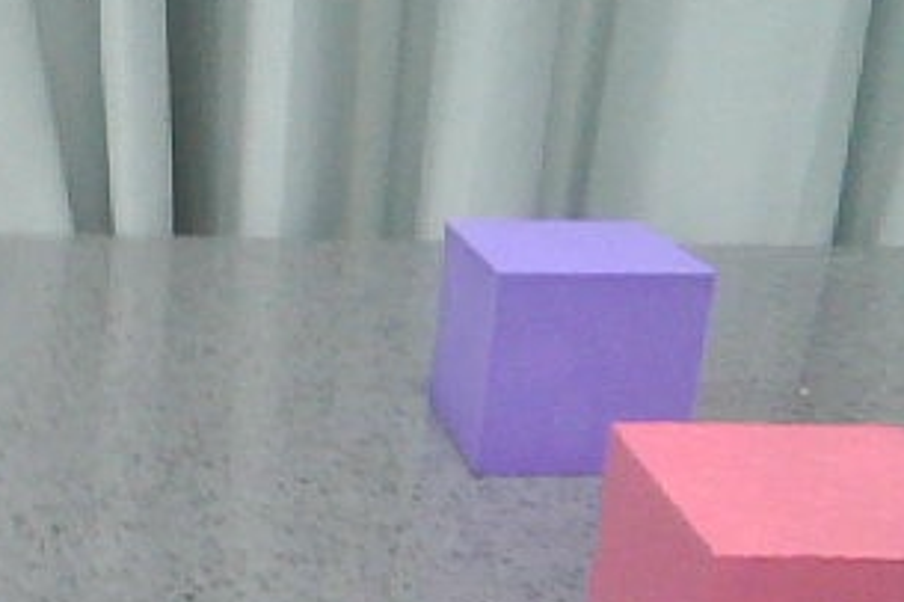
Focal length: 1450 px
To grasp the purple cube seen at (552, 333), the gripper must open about 8.0 cm.
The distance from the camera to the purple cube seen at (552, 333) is 39.3 cm.
